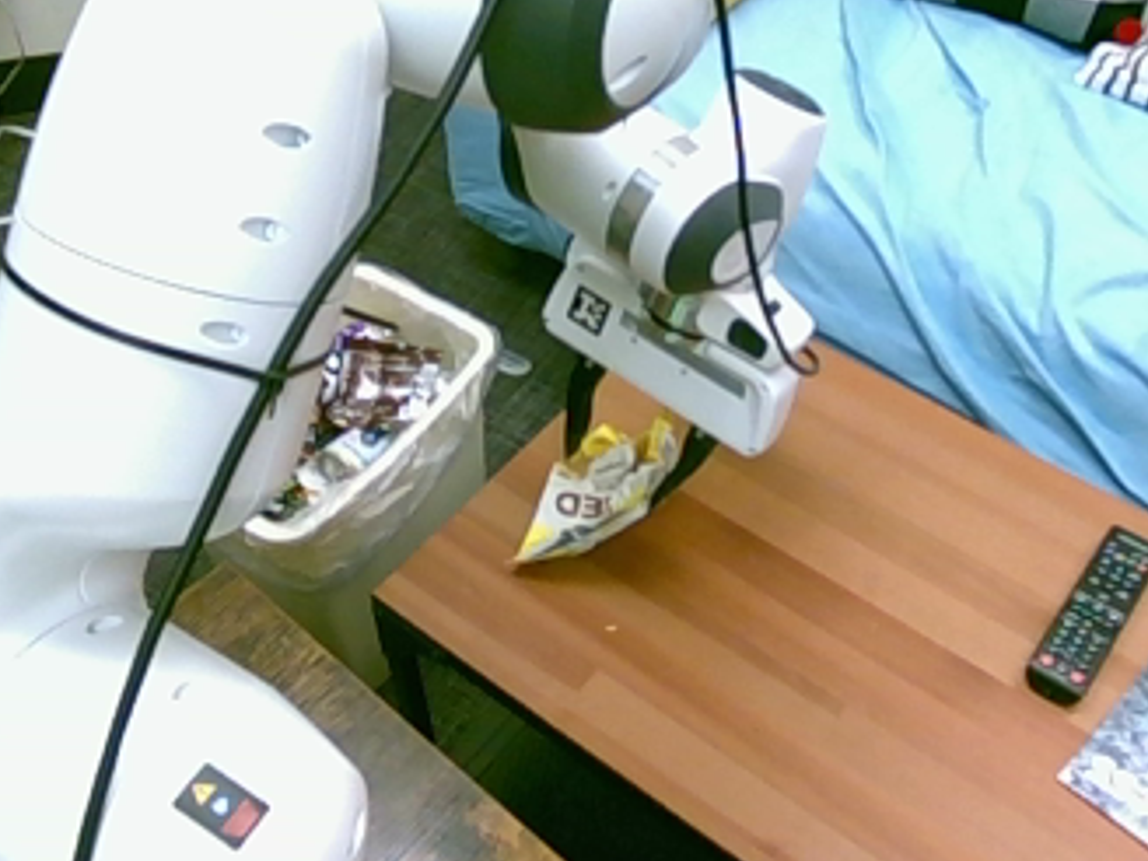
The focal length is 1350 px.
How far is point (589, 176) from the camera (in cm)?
85.4
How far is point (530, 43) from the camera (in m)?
0.445
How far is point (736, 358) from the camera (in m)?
0.960
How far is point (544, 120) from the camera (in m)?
0.470
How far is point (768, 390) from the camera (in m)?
0.958
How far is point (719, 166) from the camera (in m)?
0.839
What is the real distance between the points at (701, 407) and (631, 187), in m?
0.221
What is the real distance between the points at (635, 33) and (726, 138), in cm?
41.9
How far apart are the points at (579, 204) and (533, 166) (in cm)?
3.9
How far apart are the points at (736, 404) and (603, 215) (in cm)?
20.3
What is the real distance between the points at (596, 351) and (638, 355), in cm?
3.7
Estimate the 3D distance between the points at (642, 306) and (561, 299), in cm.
7.1
